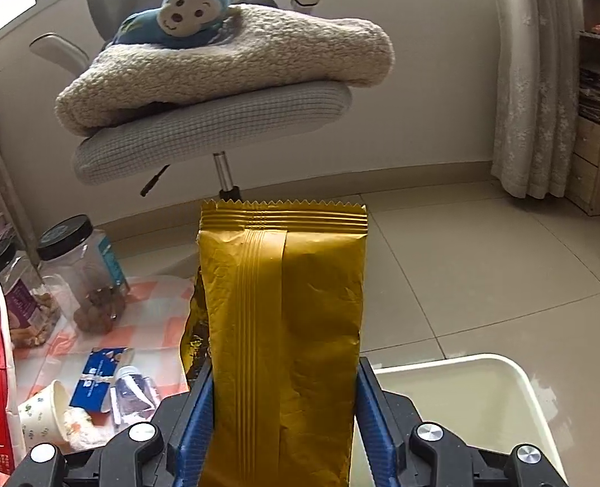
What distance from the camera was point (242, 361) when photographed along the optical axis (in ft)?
0.33

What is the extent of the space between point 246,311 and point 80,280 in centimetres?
40.7

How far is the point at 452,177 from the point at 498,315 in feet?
2.48

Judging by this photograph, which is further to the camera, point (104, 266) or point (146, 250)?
point (146, 250)

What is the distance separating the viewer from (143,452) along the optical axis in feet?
0.20

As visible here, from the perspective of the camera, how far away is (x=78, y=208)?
1.22m

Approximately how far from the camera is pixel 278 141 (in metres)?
1.22

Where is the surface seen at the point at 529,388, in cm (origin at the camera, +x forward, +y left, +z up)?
(26.7, -23.4, -13.7)

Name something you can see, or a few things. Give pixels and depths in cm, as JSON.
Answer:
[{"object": "white bin", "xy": [520, 397], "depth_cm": 27.3}, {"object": "gold wrapper", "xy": [282, 360], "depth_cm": 9.8}]

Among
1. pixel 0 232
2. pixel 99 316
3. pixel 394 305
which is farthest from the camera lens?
pixel 0 232

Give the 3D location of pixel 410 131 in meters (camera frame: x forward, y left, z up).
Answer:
(1.222, -0.418, 0.433)

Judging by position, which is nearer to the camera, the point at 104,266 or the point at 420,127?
the point at 104,266

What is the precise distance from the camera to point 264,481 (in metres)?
0.09

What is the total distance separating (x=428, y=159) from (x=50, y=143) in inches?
58.96

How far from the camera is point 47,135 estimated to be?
1.04m

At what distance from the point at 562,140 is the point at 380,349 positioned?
3.373 ft

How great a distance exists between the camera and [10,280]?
0.38 metres

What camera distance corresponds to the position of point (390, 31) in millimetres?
1027
